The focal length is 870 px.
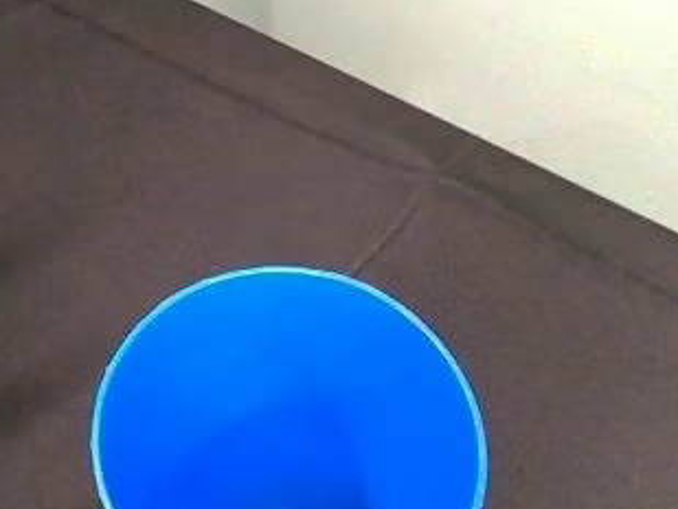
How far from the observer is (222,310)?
15.7cm

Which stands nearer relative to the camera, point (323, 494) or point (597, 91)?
point (323, 494)

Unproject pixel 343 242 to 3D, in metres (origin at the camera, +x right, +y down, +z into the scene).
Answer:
(0.001, -0.005, 0.379)

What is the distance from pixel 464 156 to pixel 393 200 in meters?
0.047

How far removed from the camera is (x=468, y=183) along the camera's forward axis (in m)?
0.411

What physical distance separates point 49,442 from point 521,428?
170 mm

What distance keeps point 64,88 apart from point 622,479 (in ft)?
1.036

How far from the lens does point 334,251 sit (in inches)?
14.80

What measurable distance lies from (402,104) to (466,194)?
0.227ft

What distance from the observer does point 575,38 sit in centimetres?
67.4

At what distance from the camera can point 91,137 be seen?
41.3 cm

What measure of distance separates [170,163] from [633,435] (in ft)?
0.750

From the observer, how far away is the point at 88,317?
33.8 cm

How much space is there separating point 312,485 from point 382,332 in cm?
4.4

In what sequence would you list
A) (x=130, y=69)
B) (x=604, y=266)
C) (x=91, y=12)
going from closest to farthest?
(x=604, y=266), (x=130, y=69), (x=91, y=12)

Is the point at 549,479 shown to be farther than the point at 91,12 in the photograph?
No

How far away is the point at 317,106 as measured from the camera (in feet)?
1.451

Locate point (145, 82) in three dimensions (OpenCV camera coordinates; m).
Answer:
(-0.102, -0.090, 0.447)

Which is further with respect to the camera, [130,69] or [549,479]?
[130,69]

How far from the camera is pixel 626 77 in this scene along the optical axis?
2.194 ft

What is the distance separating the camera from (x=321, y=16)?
2.668ft

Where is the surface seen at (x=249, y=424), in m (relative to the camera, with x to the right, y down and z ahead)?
(-0.018, 0.034, 0.173)

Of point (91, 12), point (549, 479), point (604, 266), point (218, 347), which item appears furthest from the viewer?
point (91, 12)
